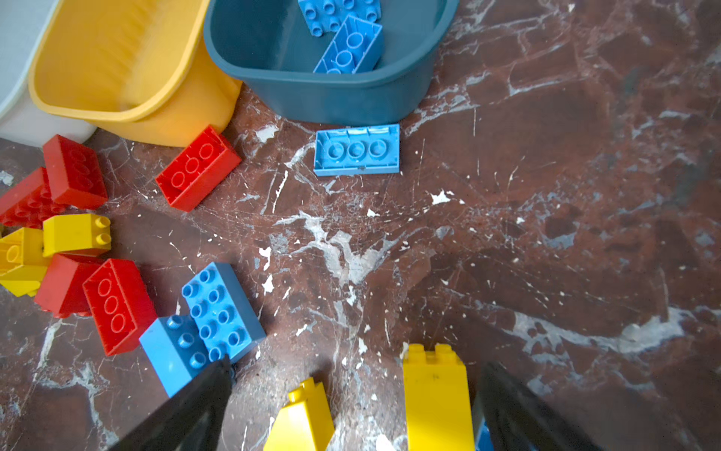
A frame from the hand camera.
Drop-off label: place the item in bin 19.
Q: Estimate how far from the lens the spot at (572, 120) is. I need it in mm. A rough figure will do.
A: 172
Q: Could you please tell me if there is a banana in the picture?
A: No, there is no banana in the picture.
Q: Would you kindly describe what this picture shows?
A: Red, yellow and blue toy bricks are scattered on a brown, marble-patterned surface, with a few plastic containers at the top and dark gripper fingers at the bottom edge.
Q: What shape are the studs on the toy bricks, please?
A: The studs are round.
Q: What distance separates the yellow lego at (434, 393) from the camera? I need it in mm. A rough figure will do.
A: 130
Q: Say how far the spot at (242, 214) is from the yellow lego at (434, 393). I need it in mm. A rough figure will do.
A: 183
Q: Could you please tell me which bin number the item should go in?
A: The item should go in bin 19.
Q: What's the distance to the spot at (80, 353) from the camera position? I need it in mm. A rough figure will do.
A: 223
